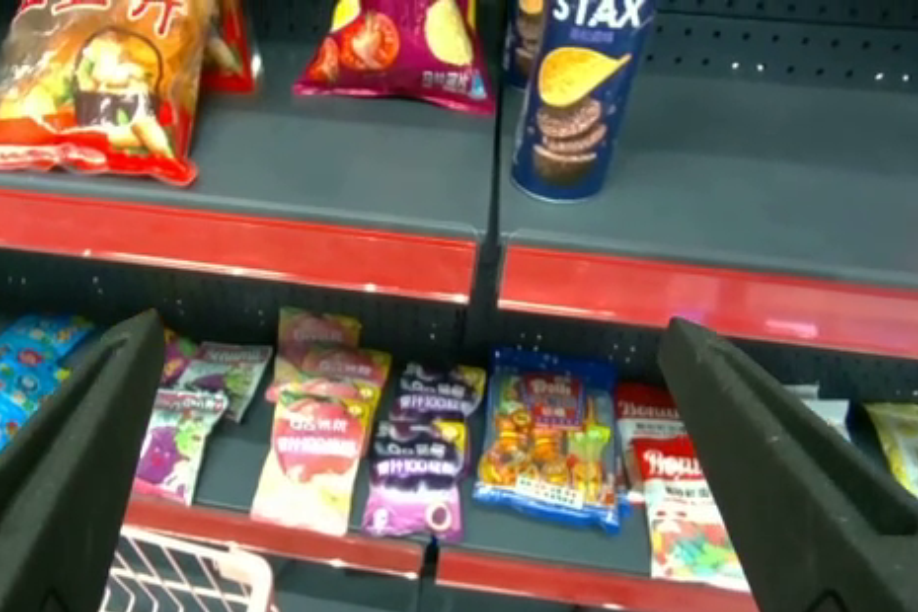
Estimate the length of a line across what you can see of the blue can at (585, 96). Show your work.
Actual size ≈ 6.0 cm
Edge pixels: (530, 82), (623, 107)
Size in the image = √((623 − 530)² + (107 − 82)²) = 96 px
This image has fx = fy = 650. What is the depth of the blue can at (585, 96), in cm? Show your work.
Distance from the camera = focal length × actual size ÷ size in the image = 650 × 6.0 ÷ 96 = 40.6 cm
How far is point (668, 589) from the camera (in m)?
0.70
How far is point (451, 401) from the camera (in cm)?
82.3
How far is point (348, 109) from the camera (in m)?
0.54
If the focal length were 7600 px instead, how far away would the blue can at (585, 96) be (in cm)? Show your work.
Distance from the camera = focal length × actual size ÷ size in the image = 7600 × 6.0 ÷ 96 = 475.0 cm
